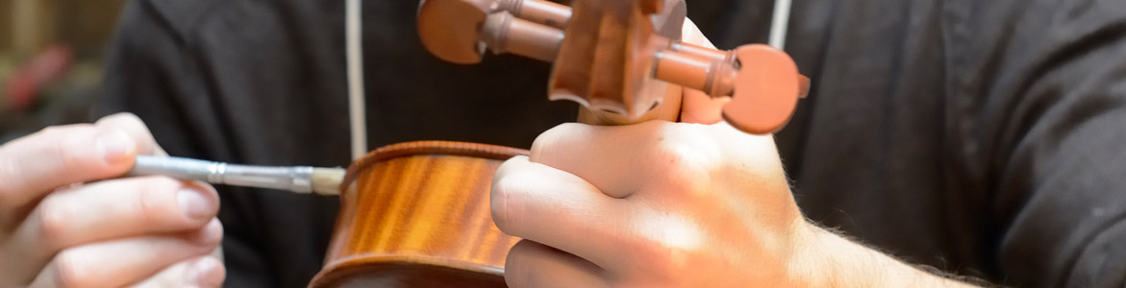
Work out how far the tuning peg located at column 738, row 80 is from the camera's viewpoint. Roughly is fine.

26 cm

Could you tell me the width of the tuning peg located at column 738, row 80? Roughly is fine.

2 cm

